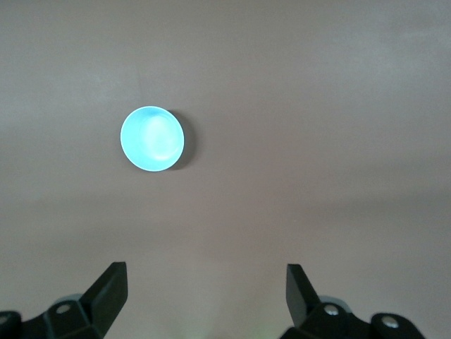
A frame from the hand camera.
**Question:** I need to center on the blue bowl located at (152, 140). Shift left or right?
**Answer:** left

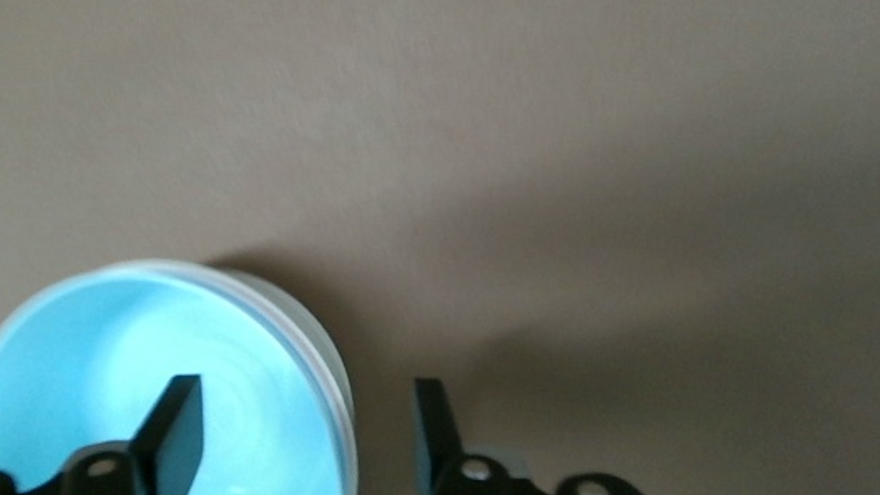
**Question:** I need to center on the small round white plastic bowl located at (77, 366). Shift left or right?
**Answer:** left

